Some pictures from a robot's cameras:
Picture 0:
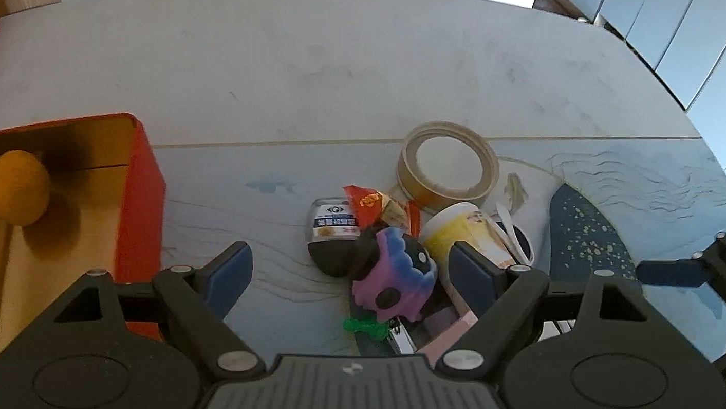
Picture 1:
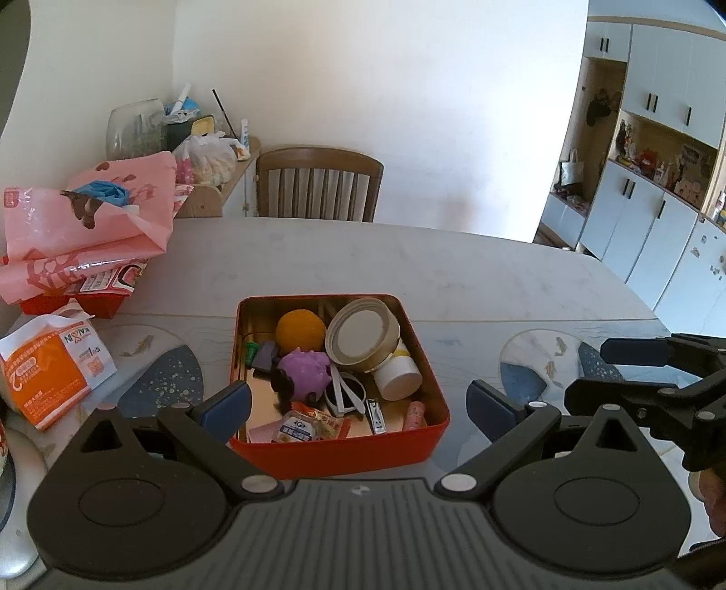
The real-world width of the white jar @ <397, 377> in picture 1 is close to 4.3 cm.
